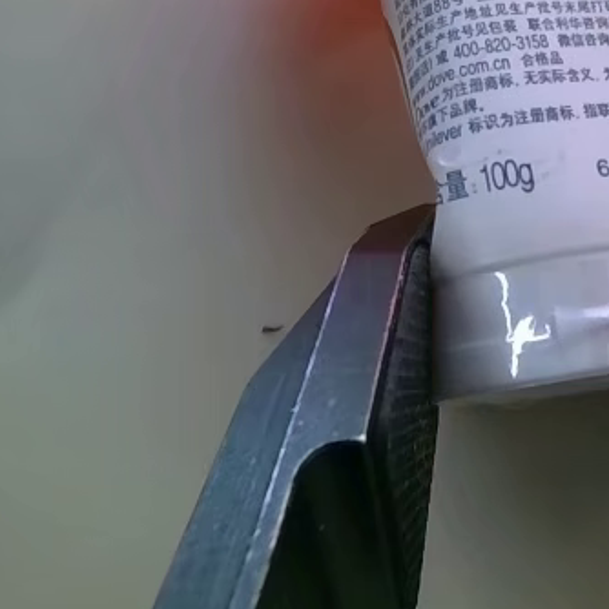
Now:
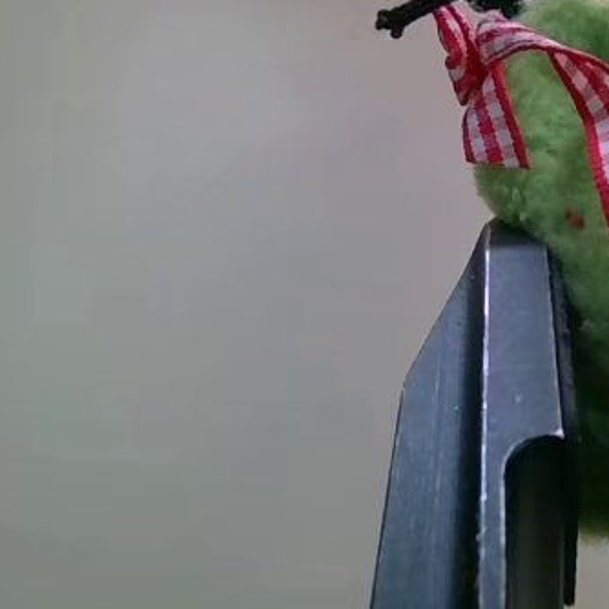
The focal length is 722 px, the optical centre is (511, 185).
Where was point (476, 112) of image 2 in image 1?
moved
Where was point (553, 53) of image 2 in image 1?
out of view
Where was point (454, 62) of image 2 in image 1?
moved
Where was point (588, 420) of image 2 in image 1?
on the gripper
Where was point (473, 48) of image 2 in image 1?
moved
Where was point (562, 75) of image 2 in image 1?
out of view
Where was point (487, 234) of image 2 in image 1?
on the gripper
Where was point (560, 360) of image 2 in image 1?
on the gripper
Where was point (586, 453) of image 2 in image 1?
on the gripper
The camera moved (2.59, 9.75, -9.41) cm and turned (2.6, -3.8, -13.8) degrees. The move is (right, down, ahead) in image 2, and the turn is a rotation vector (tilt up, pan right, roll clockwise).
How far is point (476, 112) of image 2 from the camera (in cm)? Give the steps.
Same point in image 1: it moved, so can't triangulate
Estimated depth ≈ 8.5 cm
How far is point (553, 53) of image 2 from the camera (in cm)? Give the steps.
Same point in image 1: out of view, so can't triangulate
Estimated depth ≈ 8.6 cm
